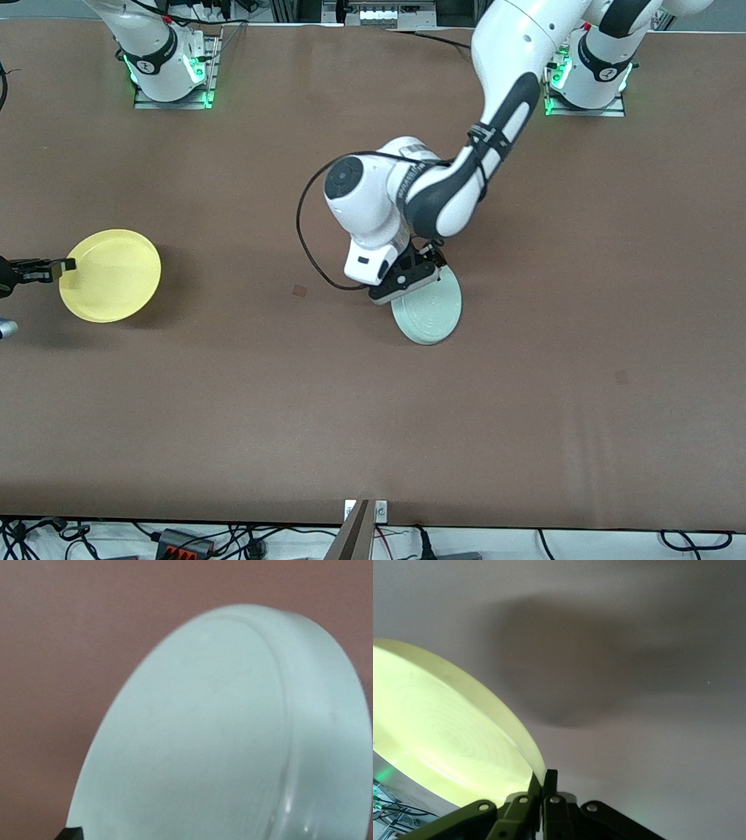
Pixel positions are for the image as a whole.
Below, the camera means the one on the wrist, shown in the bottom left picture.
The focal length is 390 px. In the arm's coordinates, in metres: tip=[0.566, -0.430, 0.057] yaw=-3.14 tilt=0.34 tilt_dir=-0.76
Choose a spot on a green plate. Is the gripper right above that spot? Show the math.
Green plate: at (231, 773)
Where the gripper would land: (200, 832)
Error right in the picture ~ 0.023 m
Error up in the picture ~ 0.028 m
Picture right, in the arm's axes = (cos(yaw), sin(yaw)) = (cos(-3.14), sin(-3.14)) = (-1.000, -0.002)
Picture up, in the arm's axes = (-sin(yaw), cos(yaw)) = (0.002, -1.000)
Move = error right * picture right + error up * picture up = 0.023 * (-1.000, -0.002) + 0.028 * (0.002, -1.000) = (-0.023, -0.028) m
New position = tip + move = (0.566, -0.430) + (-0.023, -0.028) = (0.543, -0.458) m
Length of the move = sqrt((-0.023)**2 + (-0.028)**2) = 0.036 m
Lined up (within 0.02 m)? 0.036 >= 0.02, so no
